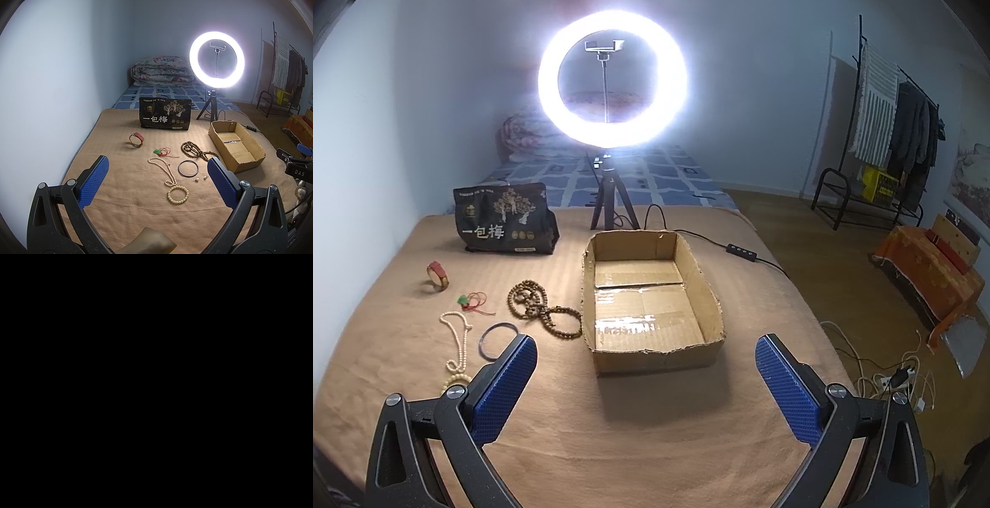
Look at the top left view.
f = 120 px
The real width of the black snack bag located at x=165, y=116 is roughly 14.2 cm.
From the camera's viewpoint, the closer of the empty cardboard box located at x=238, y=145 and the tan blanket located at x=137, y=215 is the tan blanket.
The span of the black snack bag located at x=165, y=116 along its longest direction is 23.5 cm.
